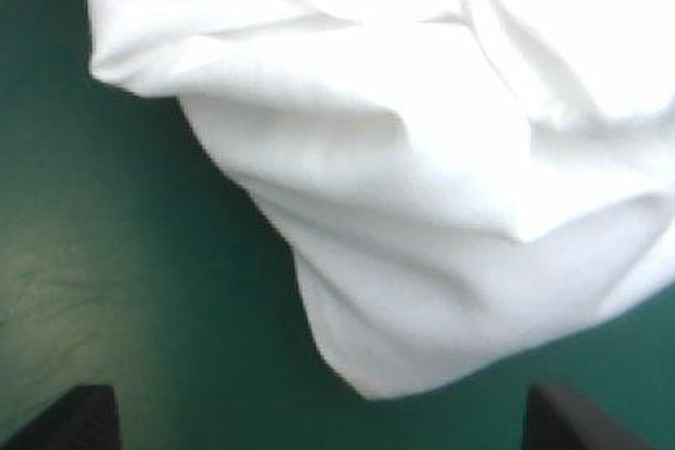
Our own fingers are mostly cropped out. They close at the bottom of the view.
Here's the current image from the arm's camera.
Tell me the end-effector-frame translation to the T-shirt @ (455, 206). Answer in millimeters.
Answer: Right by 19 mm; up by 33 mm; forward by 12 mm
